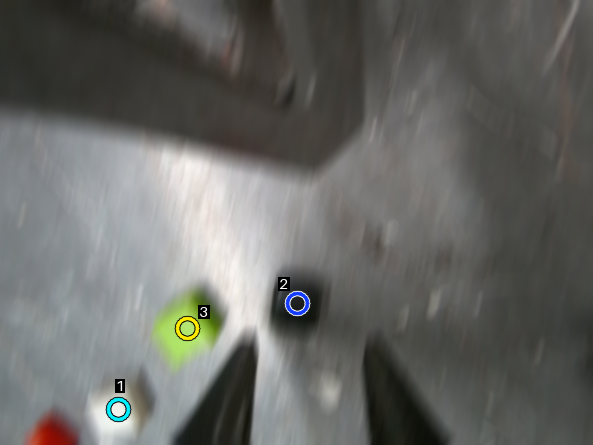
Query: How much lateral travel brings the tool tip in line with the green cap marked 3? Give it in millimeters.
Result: 45mm left.
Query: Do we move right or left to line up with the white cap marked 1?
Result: Left.
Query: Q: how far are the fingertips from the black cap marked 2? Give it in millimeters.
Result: About 15mm.
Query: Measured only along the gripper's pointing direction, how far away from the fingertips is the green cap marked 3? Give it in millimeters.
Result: About 8mm.
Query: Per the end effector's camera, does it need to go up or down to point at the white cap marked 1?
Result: Down.
